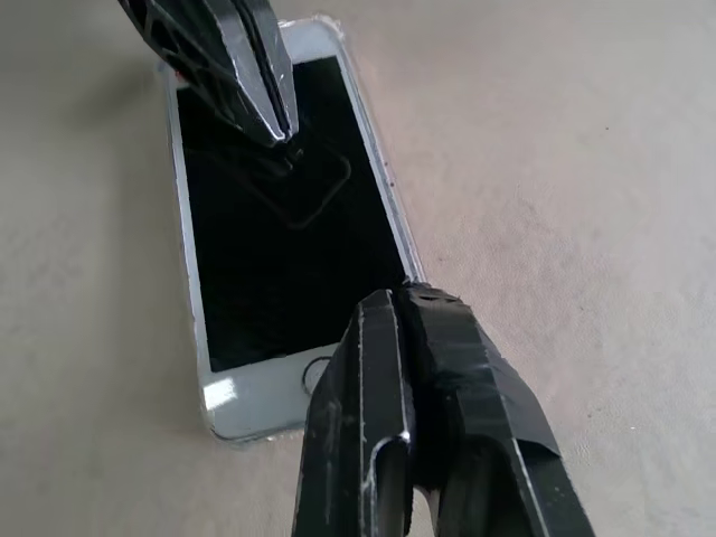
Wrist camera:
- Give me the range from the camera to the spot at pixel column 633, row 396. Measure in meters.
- Roughly 0.110 m.
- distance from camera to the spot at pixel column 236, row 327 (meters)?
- Roughly 0.107 m.
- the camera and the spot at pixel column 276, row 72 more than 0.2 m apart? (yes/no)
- No.
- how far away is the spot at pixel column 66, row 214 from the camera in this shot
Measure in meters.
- Roughly 0.130 m.
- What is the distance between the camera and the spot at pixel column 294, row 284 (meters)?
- Roughly 0.110 m.
